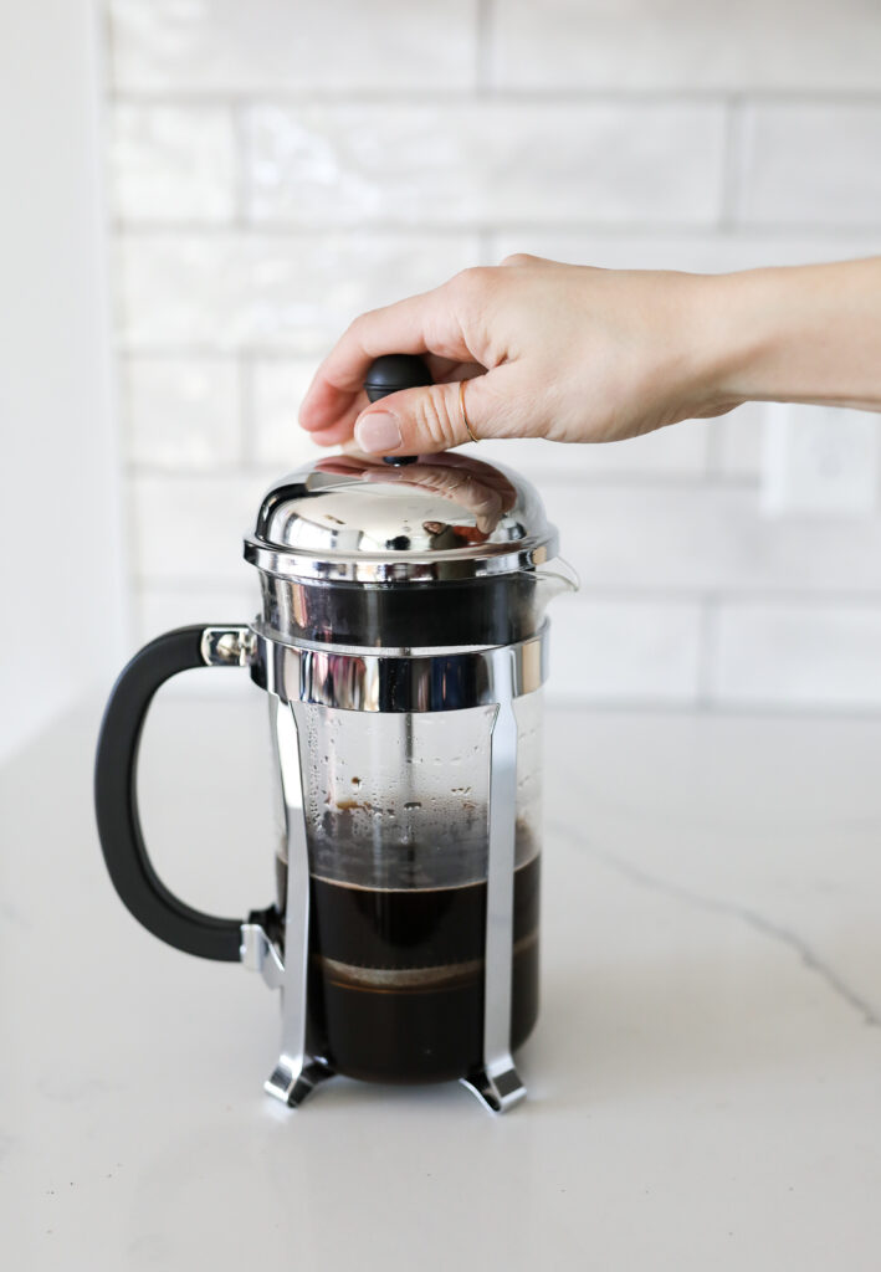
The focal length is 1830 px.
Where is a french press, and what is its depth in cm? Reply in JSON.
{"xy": [380, 767], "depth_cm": 63.6}
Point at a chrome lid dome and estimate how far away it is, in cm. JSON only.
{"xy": [400, 521], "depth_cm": 59.7}
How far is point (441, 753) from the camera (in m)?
0.640
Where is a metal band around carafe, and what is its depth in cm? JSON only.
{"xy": [399, 675], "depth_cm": 61.0}
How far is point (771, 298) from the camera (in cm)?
63.1
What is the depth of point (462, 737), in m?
0.642
